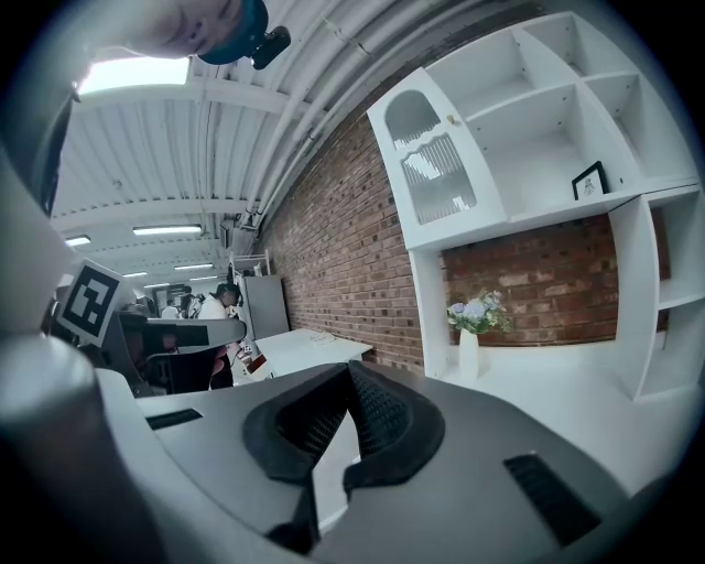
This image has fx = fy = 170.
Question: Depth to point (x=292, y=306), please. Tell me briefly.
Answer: I'd say 210 centimetres.

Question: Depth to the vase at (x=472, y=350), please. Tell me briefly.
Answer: I'd say 47 centimetres.

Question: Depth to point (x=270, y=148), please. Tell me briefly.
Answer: I'd say 116 centimetres.

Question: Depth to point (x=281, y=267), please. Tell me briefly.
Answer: I'd say 227 centimetres.

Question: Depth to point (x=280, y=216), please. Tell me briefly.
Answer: I'd say 216 centimetres.

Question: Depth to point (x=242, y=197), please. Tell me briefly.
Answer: I'd say 227 centimetres.

